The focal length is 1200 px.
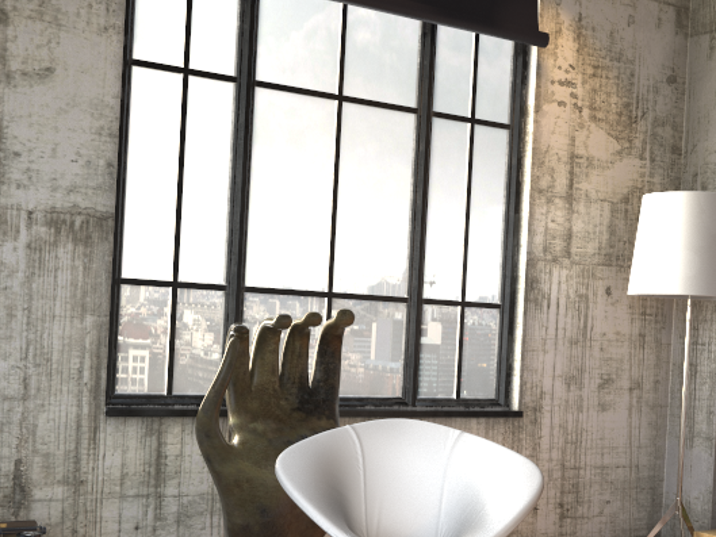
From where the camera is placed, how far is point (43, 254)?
536 cm

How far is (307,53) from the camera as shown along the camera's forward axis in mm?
6252

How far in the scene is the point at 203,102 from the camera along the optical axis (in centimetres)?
592

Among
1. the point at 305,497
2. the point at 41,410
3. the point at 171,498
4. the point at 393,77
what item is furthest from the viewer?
the point at 393,77

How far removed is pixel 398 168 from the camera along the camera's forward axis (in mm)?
6564

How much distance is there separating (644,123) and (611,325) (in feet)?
4.15

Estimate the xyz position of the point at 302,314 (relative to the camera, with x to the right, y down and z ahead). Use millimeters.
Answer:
(-288, 240, 6219)

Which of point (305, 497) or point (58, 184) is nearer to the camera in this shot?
point (305, 497)

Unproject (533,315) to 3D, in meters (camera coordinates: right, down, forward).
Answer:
(1.02, 0.28, 6.95)

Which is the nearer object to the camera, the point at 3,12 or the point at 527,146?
the point at 3,12

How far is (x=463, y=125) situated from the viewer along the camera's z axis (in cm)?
681

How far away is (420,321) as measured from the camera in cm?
662

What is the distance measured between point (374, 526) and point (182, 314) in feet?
5.15

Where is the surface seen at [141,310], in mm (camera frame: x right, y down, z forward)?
(-1037, 202, 5727)

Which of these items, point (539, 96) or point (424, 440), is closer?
point (424, 440)

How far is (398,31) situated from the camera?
6572mm

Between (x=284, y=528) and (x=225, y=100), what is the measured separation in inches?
83.9

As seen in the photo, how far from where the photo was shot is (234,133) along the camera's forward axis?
6010 millimetres

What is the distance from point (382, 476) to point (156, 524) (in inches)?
51.8

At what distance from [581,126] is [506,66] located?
1.93ft

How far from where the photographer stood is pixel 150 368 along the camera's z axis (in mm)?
5749

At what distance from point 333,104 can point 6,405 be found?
7.58 ft

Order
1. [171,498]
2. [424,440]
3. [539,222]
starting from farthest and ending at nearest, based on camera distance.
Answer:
[539,222] > [171,498] > [424,440]
